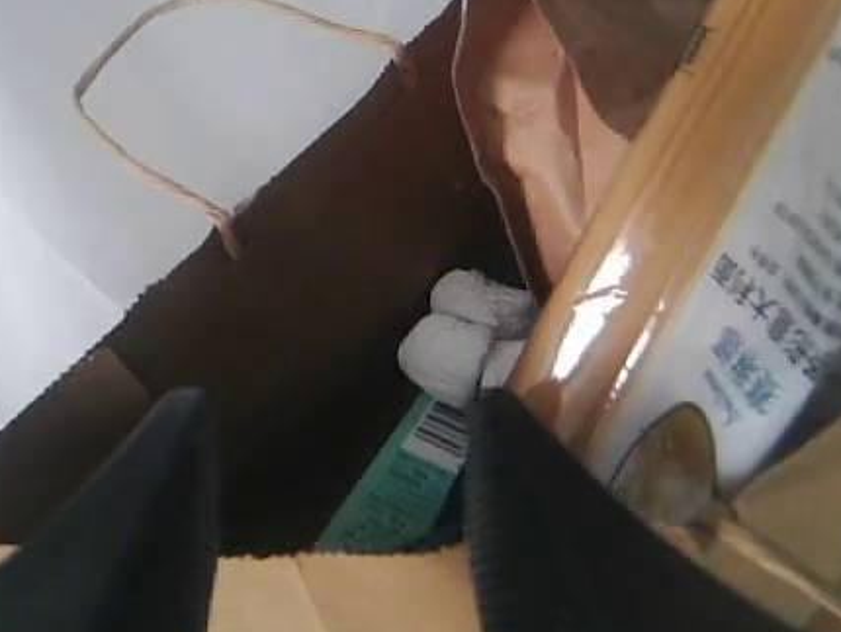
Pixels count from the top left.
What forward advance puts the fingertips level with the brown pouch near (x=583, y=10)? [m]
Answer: About 0.096 meters along the axis.
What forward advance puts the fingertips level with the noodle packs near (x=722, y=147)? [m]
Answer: About 0.062 meters along the axis.
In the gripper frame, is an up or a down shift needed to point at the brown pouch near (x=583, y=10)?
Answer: It's up.
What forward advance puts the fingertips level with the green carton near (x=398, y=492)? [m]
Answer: About 0.130 meters along the axis.
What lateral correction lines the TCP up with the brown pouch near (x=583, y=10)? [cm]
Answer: Maybe 5.0 centimeters to the right.
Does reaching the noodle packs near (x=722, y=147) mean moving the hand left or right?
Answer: Right, judging by the image.
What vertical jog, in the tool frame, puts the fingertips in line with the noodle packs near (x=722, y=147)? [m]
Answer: Go 0.021 meters up.
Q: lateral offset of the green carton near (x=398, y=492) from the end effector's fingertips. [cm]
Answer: About 1.8 centimeters to the right, I think.
